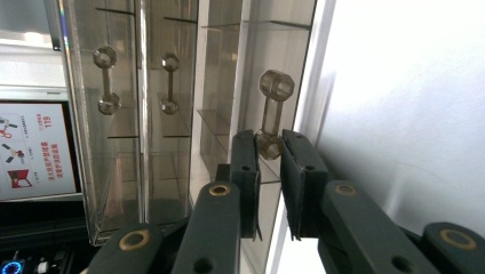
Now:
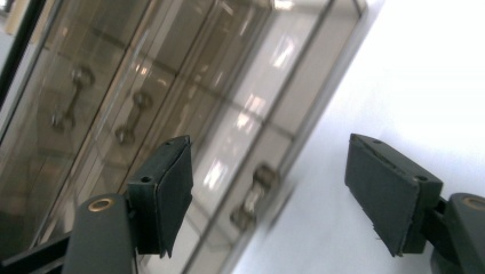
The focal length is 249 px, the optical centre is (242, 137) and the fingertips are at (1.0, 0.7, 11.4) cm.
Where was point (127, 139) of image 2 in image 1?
[173, 108]
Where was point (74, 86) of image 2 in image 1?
[102, 69]
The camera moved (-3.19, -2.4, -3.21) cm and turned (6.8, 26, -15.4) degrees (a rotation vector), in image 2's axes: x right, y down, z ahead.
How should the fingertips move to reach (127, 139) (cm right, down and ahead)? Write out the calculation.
In image 1: (173, 108)
Lens distortion: small
Corrected for the turn = (173, 108) rotated by (-6.8, -26, 15.4) degrees = (36, 94)
Shift in x = 36 − 127 = -91 px
Pixels from centre = 36 − 242 = -206 px
Depth = (focal length × move right − pixels from centre × move ahead) / shift = (249 × (-3.19) − (-206) × (-3.21)) / (-91) = (-794.31 − 661.26) / (-91) = -1455.57 / (-91) = 16.0 cm
Right of the camera = (x − centre x) × depth / focal length = (127 − 242) × 16.0 / 249 = -7.4 cm
Down from the camera = (y − centre y) × depth / focal length = (139 − 137) × 16.0 / 249 = 0.1 cm
From the fingertips = (right, down, depth) − fingertips = (-7.4, 0.1, 16.0) − (1.0, 0.7, 11.4) = (-8.4, -0.6, 4.6) cm
Would the fingertips close on that exact spot? no
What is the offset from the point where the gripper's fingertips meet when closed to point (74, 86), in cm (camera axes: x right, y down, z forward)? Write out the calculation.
In image 1: (102, 69)
Lens distortion: small
Corrected for the turn = (102, 69) rotated by (-6.8, -26, 15.4) degrees = (-65, 8)
Shift in x = -65 − 74 = -139 px
Pixels from centre = -65 − 242 = -307 px
Depth = (focal length × move right − pixels from centre × move ahead) / shift = (249 × (-3.19) − (-307) × (-3.21)) / (-139) = (-794.31 − 985.47) / (-139) = -1779.78 / (-139) = 12.8 cm
Right of the camera = (x − centre x) × depth / focal length = (74 − 242) × 12.8 / 249 = -8.6 cm
Down from the camera = (y − centre y) × depth / focal length = (86 − 137) × 12.8 / 249 = -2.6 cm
From the fingertips = (right, down, depth) − fingertips = (-8.6, -2.6, 12.8) − (1.0, 0.7, 11.4) = (-9.6, -3.3, 1.4) cm
Would the fingertips close on that exact spot? no
